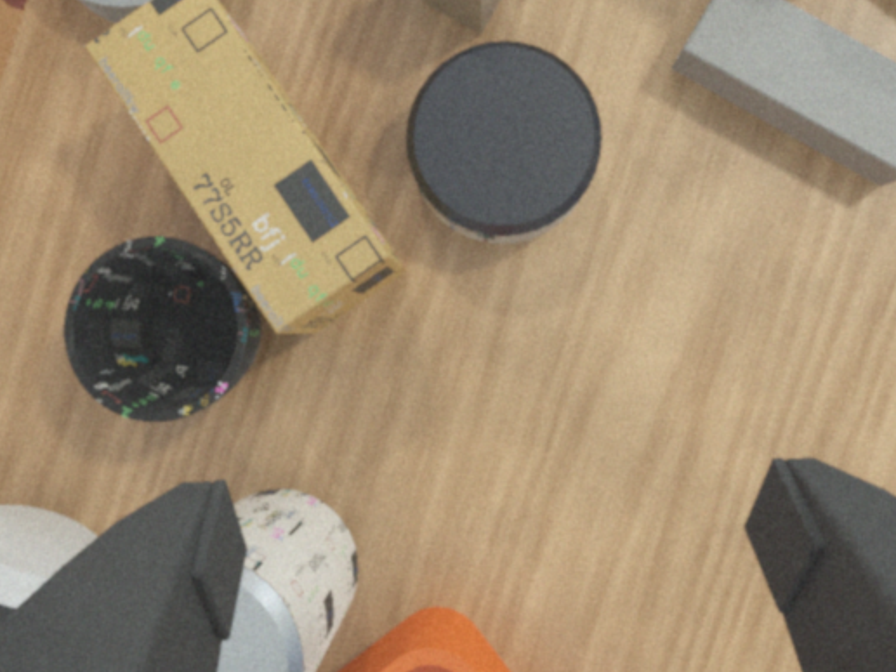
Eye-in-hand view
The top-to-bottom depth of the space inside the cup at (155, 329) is 5.0 cm.
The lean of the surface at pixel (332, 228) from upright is 90°.
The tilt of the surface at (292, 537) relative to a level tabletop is 90°.
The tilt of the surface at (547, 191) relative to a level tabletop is 0°.
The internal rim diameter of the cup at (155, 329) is 6.7 cm.
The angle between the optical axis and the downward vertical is 3°.
